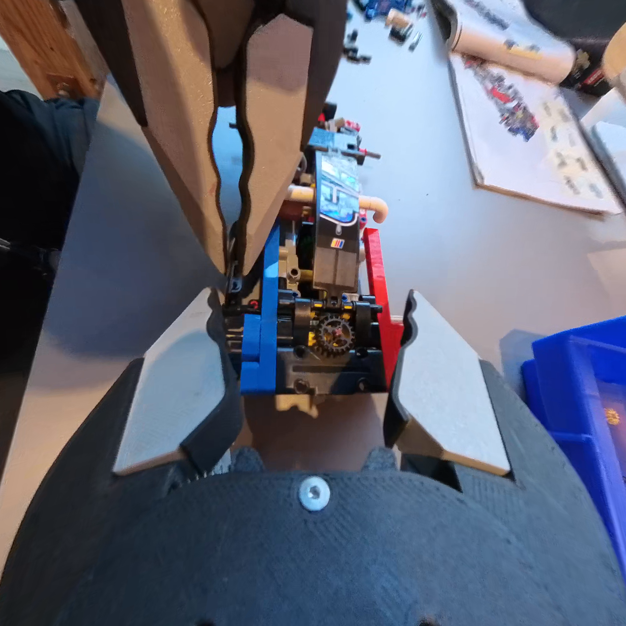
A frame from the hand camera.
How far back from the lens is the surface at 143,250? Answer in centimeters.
Approximately 17.9 cm.
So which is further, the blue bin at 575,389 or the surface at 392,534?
The blue bin at 575,389 is further.
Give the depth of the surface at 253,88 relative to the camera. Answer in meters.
About 0.100 m.
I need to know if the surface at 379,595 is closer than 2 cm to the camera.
No
